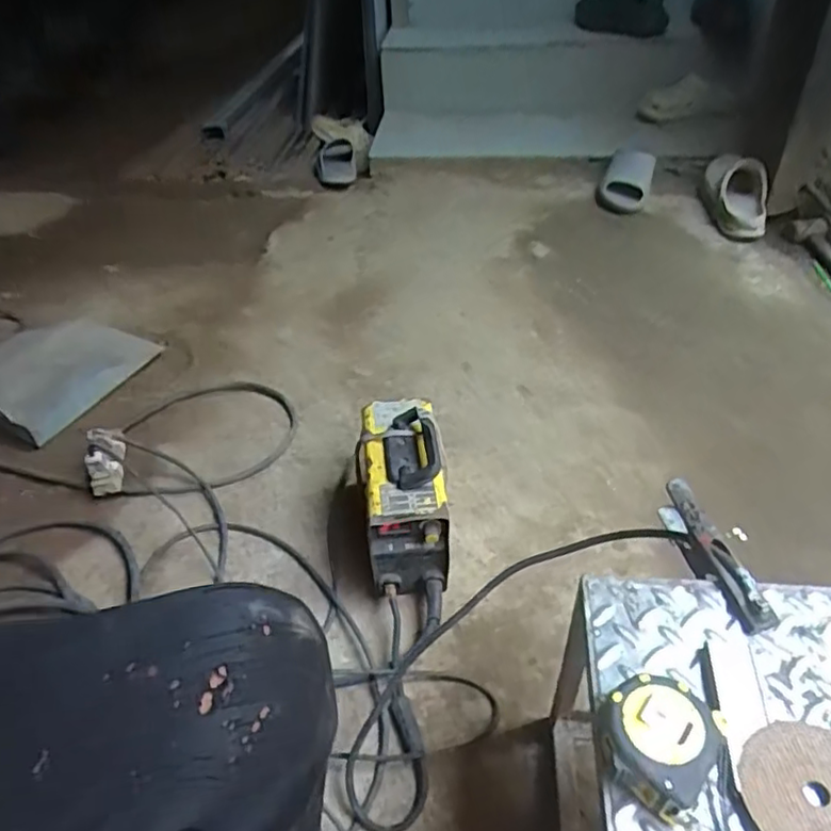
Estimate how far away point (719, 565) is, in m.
0.624
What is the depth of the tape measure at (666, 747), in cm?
49.1
